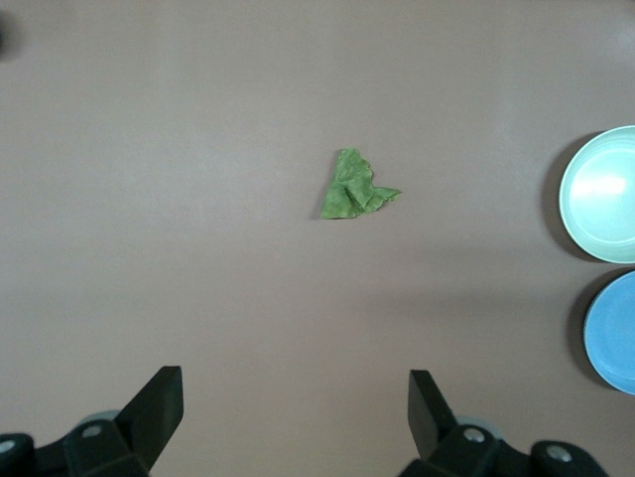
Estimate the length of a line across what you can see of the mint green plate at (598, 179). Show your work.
Actual span ≈ 17.6 cm
Edges: (597, 136), (597, 257)
Span in the image = 257 - 136 = 121 px
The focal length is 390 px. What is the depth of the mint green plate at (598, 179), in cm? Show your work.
Distance from the camera = focal length × actual span / span in the image = 390 × 17.6 / 121 = 56.7 cm
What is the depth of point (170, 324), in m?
0.62
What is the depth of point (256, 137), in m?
0.59
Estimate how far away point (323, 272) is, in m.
0.60
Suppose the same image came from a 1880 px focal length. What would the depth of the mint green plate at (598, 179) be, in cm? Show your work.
Distance from the camera = focal length × actual span / span in the image = 1880 × 17.6 / 121 = 273.5 cm
